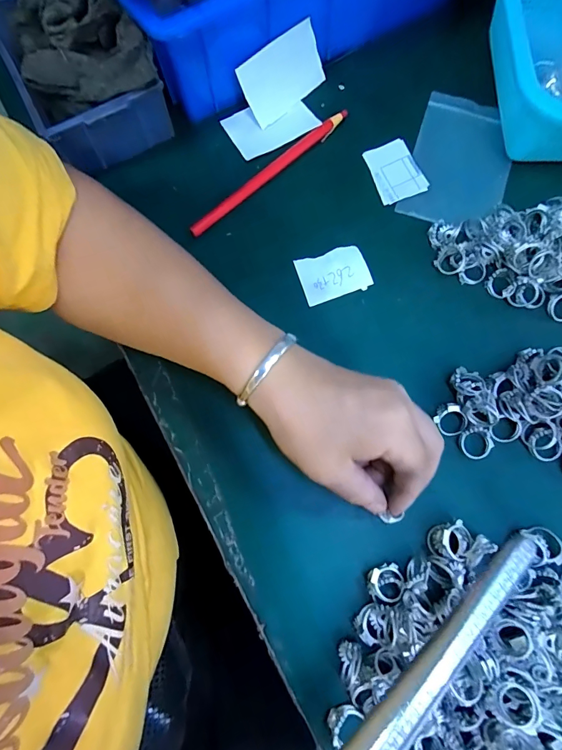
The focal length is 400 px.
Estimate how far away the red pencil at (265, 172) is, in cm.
32.5
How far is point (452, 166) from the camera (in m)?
0.320
